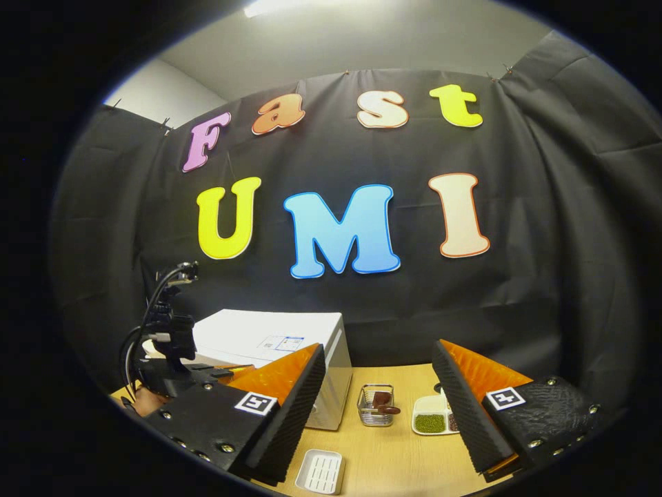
(1) distance camera the oven at column 276, row 338
In cm, please. Reply in plain English.
Solution: The depth is 42.7 cm.
(2) When you look at this picture and think about how far things are from the camera, which would you say is nearer, the spot at pixel column 407, row 229 or the spot at pixel column 493, row 395? Reply in plain English.
Solution: The spot at pixel column 493, row 395, I think.
(3) Which is closer: the spot at pixel column 464, row 396, the spot at pixel column 427, row 275? Reply in plain English.
Solution: The spot at pixel column 464, row 396 is nearer the lens.
(4) How far off is the spot at pixel column 545, row 255 from whoever took this picture? In cm, please. Reply in plain English.
Solution: 45.2 cm.
(5) I'd like the distance from the camera to the spot at pixel column 405, row 322. In cm, please. Reply in plain English.
Solution: Roughly 60.1 cm from the viewpoint.
(6) What's the length of the vector from the spot at pixel column 407, row 229 to the spot at pixel column 358, row 302? In cm, please. Reply in plain English.
Solution: That's roughly 28.5 cm.
(7) So how far away from us is the spot at pixel column 358, row 302 in this picture? In cm, please. Reply in plain English.
Solution: About 63.9 cm.
